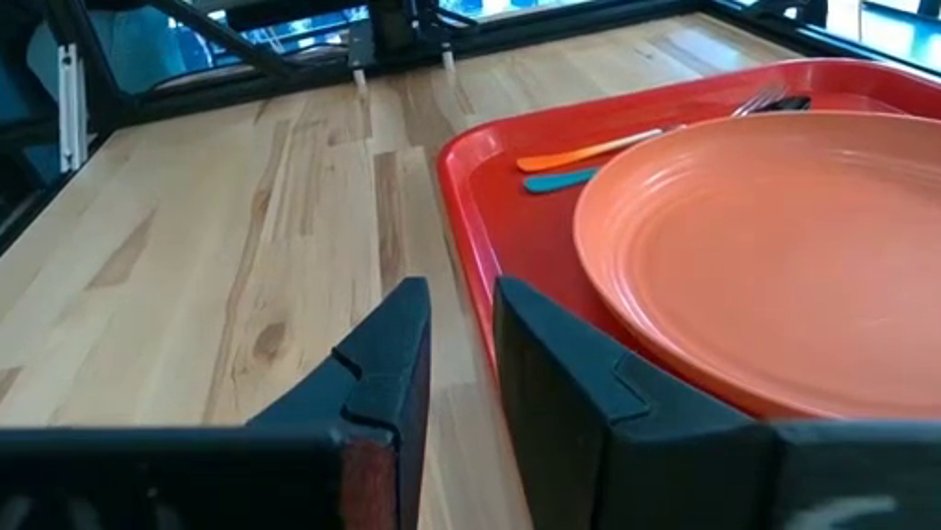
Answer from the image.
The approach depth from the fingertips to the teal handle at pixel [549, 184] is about 30.7 centimetres.
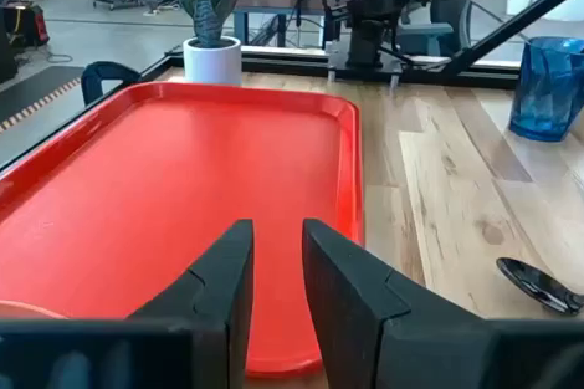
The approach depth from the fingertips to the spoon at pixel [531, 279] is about 14.5 centimetres.
